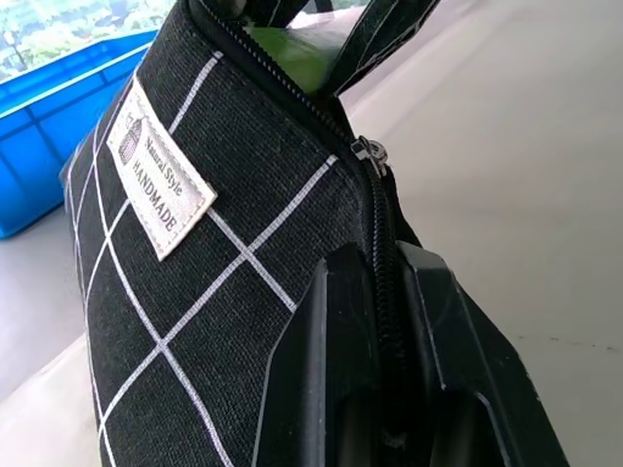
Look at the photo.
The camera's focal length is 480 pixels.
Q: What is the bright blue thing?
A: It's a plastic bin or crate.
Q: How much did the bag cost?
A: Can't tell from the photo.
Q: How far are point (587, 331) and the white label at pixel (156, 187) from each other? I need it in mm. Digits only.
A: 147
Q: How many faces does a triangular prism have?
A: A triangular prism has five faces.
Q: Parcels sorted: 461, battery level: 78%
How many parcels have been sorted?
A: 461 parcels
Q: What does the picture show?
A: A black gripper is at the zipped edge of a black fabric bag with white grid lines and a sewn-on label, with a blue plastic bin behind it on a pale surface.
Q: does the camera sit more than 300 mm from point (587, 331)
True or false?
A: False
